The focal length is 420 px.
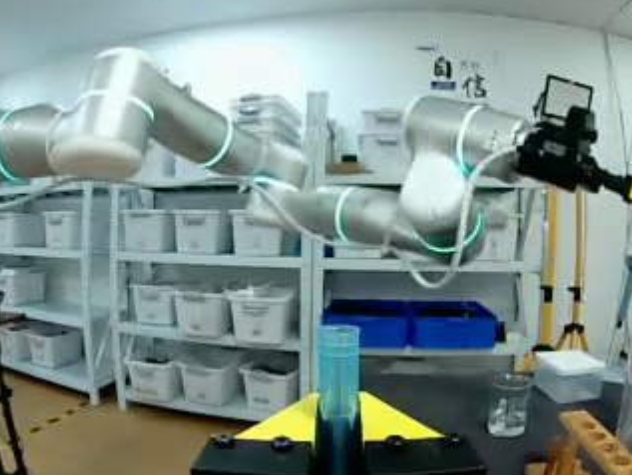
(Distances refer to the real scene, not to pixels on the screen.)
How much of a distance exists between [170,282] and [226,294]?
71.7 centimetres

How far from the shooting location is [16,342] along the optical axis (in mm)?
2474

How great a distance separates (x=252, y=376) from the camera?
2142mm

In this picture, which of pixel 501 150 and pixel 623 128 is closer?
pixel 501 150

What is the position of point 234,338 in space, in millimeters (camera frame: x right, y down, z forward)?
(-419, 508, 2071)

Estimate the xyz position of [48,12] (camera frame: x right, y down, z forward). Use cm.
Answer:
(-198.6, -164.0, 230.5)

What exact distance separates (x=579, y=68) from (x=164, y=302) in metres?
3.072

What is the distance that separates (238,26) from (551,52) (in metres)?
2.215

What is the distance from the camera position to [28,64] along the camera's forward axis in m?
3.050

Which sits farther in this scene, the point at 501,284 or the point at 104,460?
the point at 501,284

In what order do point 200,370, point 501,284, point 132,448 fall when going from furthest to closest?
point 501,284, point 200,370, point 132,448

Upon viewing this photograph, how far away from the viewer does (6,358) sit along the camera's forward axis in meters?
2.489

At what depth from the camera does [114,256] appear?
7.414 feet

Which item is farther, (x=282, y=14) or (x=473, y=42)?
(x=282, y=14)

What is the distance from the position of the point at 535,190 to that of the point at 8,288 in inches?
139.23

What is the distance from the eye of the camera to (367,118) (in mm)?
2128

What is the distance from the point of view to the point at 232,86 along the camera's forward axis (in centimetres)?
272.0

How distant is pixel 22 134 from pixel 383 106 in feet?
7.563

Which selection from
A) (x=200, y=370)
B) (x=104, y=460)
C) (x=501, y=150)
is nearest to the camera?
(x=501, y=150)

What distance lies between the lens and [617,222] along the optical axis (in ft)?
7.361

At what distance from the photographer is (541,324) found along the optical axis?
1.789 metres

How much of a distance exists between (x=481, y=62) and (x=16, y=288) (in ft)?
11.779

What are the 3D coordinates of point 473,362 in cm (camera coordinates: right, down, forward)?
(91.7, 73.1, 226.9)
